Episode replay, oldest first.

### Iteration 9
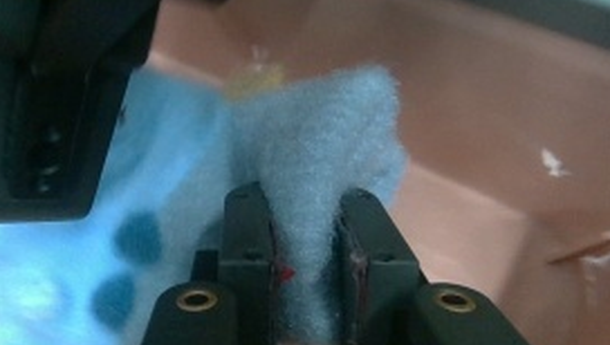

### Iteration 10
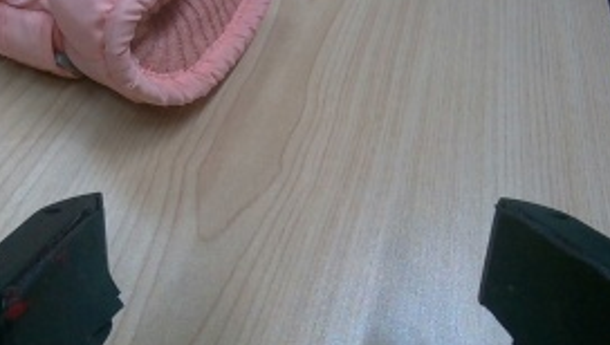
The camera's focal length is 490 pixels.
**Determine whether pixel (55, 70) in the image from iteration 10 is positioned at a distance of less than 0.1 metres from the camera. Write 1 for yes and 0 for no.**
0

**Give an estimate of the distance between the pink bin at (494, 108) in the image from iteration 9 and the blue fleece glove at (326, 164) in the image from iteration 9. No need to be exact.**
Roughly 0.06 metres.

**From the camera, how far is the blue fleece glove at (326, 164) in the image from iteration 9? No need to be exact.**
Roughly 0.10 metres.

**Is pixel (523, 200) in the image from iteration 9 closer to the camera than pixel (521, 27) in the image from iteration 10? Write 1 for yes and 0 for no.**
1

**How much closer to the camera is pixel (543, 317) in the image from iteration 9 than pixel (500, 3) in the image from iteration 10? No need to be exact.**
0.08 metres.

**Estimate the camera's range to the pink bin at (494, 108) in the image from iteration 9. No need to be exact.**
Roughly 0.13 metres.

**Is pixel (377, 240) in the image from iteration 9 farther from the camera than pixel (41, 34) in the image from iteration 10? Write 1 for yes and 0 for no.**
0

